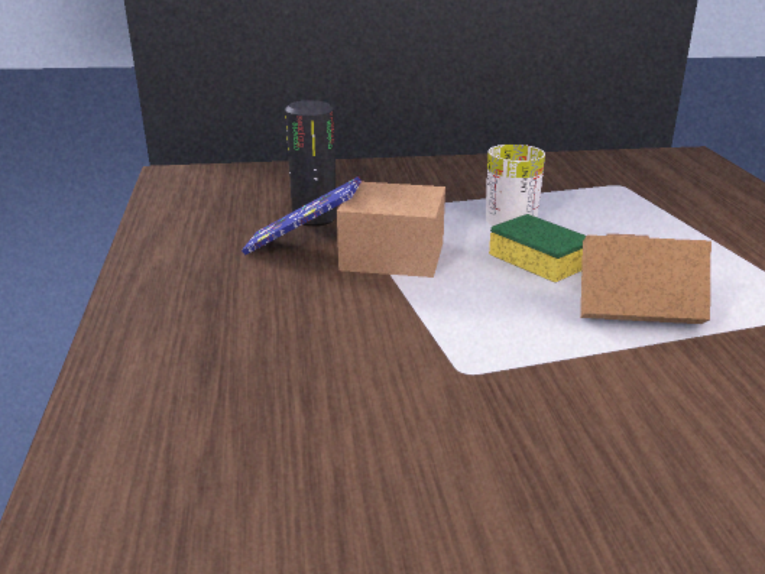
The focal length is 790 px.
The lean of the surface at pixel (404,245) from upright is 0°.
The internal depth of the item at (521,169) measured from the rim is 7.5 centimeters.
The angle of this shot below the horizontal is 26°.
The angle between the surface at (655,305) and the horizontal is 52°.
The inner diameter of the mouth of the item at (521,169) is 6.2 centimeters.
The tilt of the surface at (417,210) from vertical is 88°.
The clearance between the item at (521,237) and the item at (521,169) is 3.2 centimeters.
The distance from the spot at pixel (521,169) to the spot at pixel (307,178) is 24.0 centimeters.
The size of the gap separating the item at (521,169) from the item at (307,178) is 17.5 centimeters.
